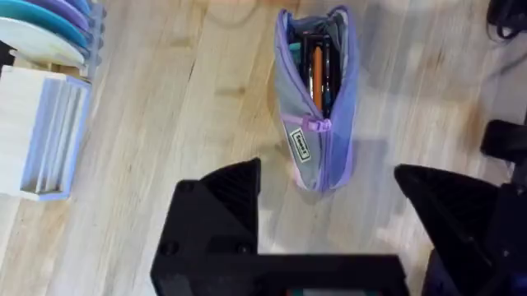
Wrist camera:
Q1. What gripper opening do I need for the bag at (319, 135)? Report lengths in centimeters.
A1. ~8.9 centimeters

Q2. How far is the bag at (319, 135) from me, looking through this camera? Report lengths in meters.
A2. ~0.330 meters

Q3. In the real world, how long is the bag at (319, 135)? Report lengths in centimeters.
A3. ~22.1 centimeters

